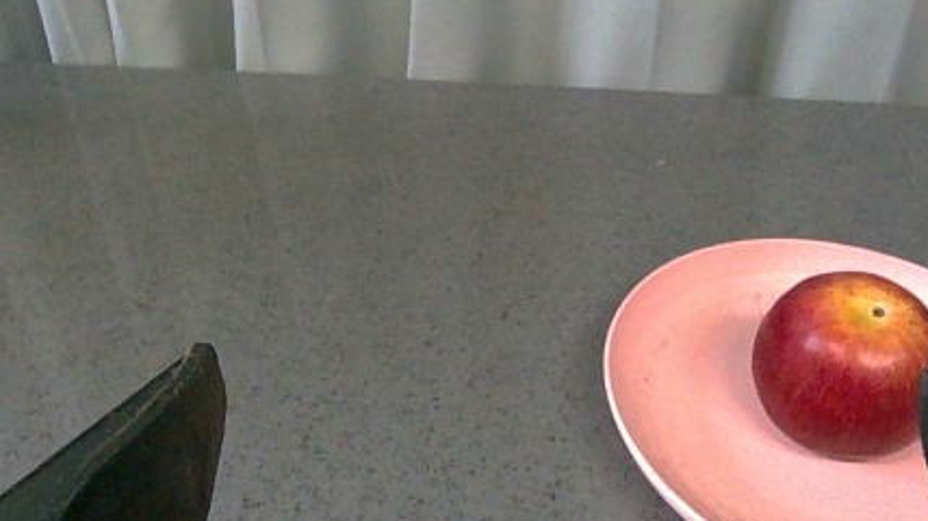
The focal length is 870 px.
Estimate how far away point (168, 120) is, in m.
0.687
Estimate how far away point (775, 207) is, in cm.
57.4
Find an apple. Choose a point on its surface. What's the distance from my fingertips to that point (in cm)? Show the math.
Where the fingertips would meet: pixel (560, 382), depth ≈ 10.2 cm
Apple: pixel (844, 359), depth ≈ 35.5 cm
Ahead = object depth − fingertip depth = 35.5 − 10.2 = 25.3 cm
Right of the fingertips ≈ 13.9 cm
Down from the fingertips ≈ 4.4 cm
Distance = √(ahead² + right² + down²) = √(25.3² + 13.9² + 4.4²) = 29.2 cm
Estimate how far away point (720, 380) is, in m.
0.429
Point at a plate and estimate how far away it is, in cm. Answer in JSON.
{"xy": [703, 426], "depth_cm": 40.4}
